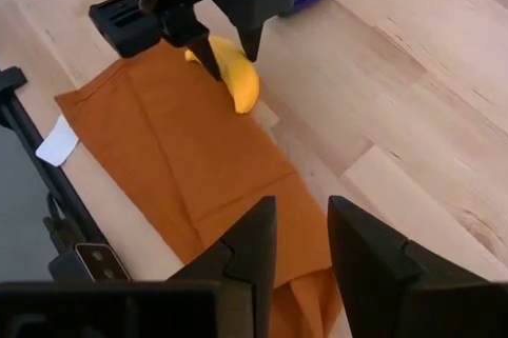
(1) is the banana down or up from the orange-brown cloth at (x=194, y=162) in the frame
Solution: up
(2) Is the banana narrow enough for gripper fingers that max out at 0.013 meters? Reply YES or NO.
Solution: NO.
